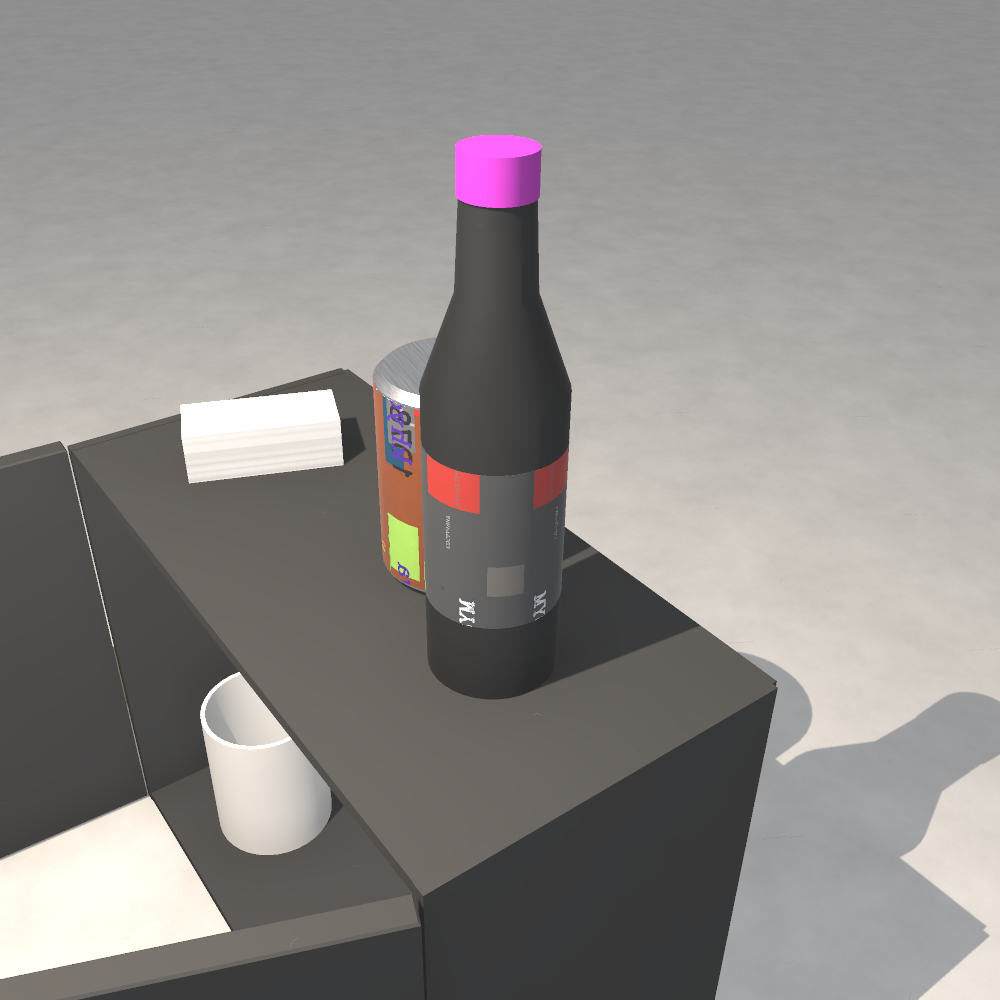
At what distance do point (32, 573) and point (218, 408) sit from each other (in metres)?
0.17

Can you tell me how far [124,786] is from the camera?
31.50 inches

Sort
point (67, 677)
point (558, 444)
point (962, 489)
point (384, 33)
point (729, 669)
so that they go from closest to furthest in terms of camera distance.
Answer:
point (558, 444) < point (729, 669) < point (67, 677) < point (962, 489) < point (384, 33)

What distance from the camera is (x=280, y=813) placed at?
74.7cm

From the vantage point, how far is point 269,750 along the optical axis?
71.4 centimetres

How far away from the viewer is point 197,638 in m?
0.77

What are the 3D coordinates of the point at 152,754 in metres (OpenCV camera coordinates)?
(-0.254, 0.186, 0.797)

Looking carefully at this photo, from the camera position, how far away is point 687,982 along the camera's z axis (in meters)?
0.58

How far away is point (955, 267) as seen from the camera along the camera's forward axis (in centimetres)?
178.0

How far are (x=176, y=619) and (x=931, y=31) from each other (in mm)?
3714

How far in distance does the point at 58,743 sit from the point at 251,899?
171 mm

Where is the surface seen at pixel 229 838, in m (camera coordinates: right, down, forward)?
(-0.192, 0.241, 0.774)

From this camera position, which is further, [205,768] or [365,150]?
[365,150]

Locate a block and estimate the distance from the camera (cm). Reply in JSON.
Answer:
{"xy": [261, 435], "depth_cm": 62.0}

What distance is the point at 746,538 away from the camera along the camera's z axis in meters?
1.12

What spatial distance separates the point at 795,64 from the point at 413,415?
10.055 feet

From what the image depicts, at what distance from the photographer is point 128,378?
140.4 centimetres

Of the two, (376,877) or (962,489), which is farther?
(962,489)
